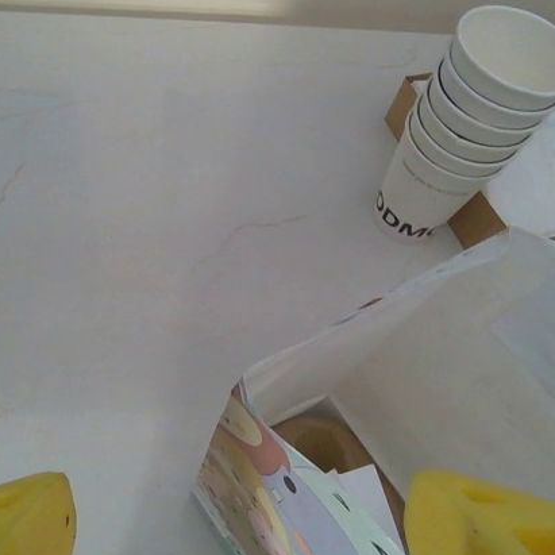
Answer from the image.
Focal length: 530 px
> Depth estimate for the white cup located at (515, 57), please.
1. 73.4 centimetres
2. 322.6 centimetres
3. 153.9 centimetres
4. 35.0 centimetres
4.
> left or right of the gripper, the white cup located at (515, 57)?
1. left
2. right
2.
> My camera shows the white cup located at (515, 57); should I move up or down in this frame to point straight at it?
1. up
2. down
1.
